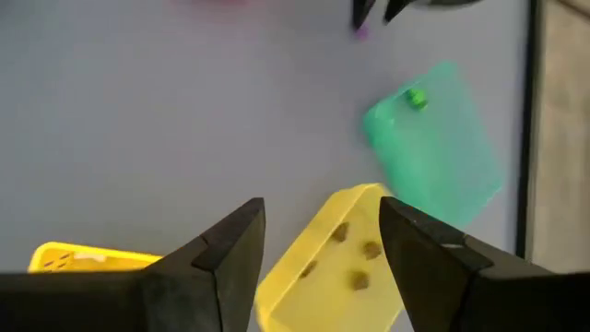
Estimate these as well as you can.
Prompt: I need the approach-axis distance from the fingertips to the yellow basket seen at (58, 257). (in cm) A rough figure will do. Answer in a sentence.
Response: Depth-wise, along the approach, the yellow basket seen at (58, 257) lies in front of the fingers by 10 cm.

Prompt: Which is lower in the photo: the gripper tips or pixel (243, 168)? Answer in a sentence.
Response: In the photo, the gripper tips appear lower than pixel (243, 168).

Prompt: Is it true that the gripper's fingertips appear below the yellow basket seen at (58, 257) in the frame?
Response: No.

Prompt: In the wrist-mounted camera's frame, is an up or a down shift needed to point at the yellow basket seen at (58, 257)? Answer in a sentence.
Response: In the camera picture, the jaws need to travel toward the yellow basket seen at (58, 257) by going down.

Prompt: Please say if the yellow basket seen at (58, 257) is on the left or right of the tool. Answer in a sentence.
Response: From the hand's current position, the yellow basket seen at (58, 257) is to the left.

